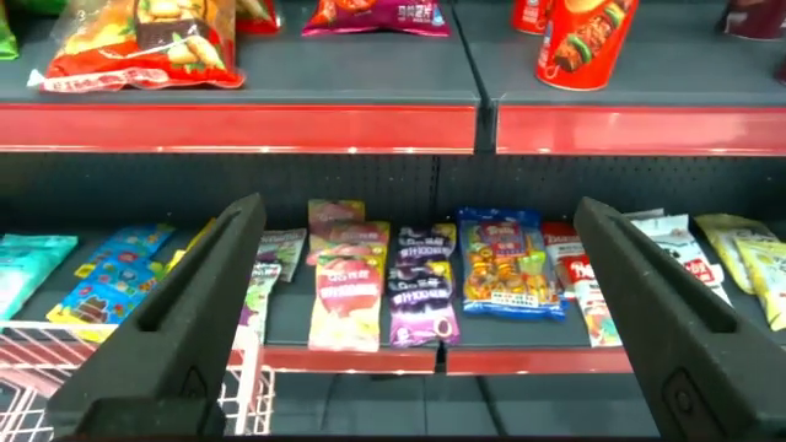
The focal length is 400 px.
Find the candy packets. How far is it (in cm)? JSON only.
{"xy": [418, 289], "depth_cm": 68.1}
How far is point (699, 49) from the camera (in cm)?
43.4
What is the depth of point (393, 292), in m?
0.68
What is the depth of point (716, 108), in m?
0.34
